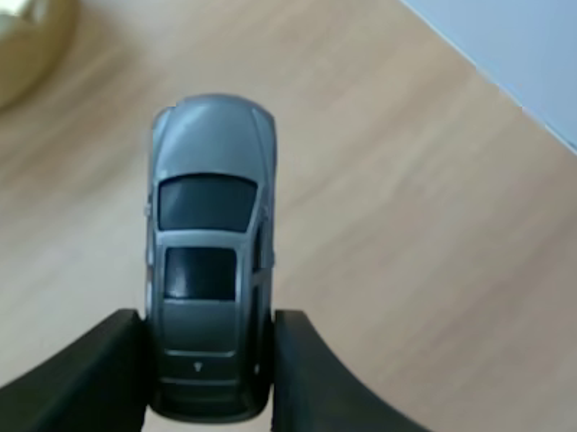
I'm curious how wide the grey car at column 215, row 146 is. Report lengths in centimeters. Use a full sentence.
The breadth of the grey car at column 215, row 146 is about 2.5cm.
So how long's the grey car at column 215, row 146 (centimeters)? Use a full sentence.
The actual length of the grey car at column 215, row 146 is close to 6.6cm.
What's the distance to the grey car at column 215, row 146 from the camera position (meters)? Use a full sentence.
Seen from the camera, the grey car at column 215, row 146 lies at a depth of 0.110m.
